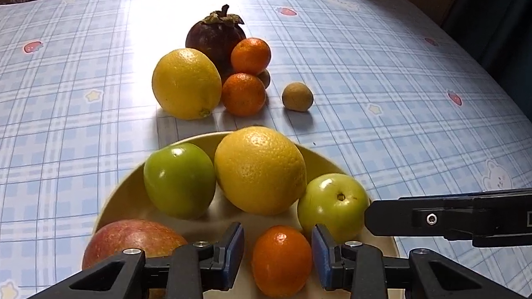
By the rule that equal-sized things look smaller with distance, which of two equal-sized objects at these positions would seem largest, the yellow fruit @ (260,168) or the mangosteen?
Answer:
the yellow fruit
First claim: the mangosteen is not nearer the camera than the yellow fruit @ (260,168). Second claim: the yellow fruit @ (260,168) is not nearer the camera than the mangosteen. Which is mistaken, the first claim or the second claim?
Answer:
the second claim
